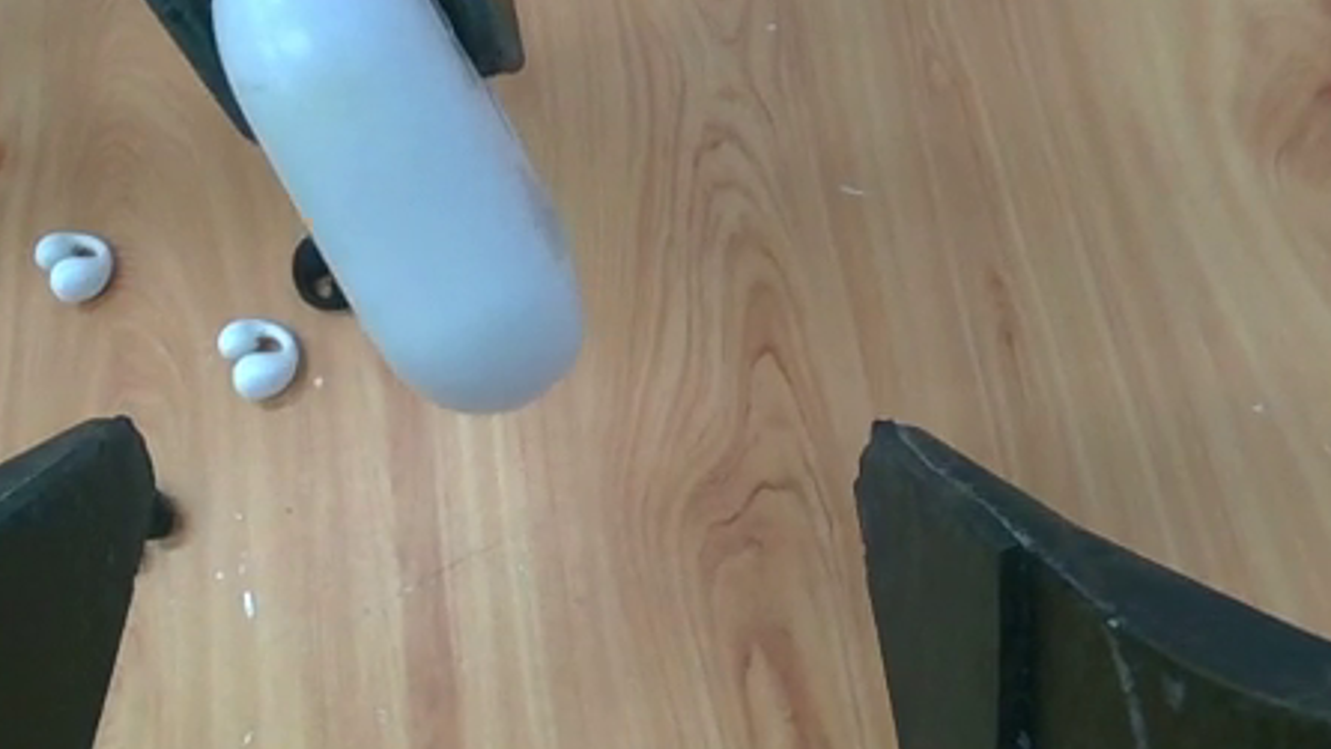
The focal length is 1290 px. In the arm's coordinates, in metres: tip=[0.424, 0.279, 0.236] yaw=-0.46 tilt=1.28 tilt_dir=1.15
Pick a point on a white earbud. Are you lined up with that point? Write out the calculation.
White earbud: pixel (258, 341)
Spot straight below the gripper: (648, 683)
Offset right in the image ≈ -0.120 m
Offset up in the image ≈ 0.108 m
Image right, in the arm's axes = (cos(yaw), sin(yaw)) = (cos(-0.46), sin(-0.46)) = (0.896, -0.444)
Image up, in the arm's axes = (-sin(yaw), cos(yaw)) = (0.444, 0.896)
Move = offset right × image right + offset up × image up = -0.120 × (0.896, -0.444) + 0.108 × (0.444, 0.896) = (-0.060, 0.150) m
New position = tip + move = (0.424, 0.279) + (-0.060, 0.150) = (0.364, 0.429) m
Length of the move = √((-0.060)² + 0.150²) = 0.162 m
Lined up (within 0.02 m)? 0.162 ≥ 0.02, so no
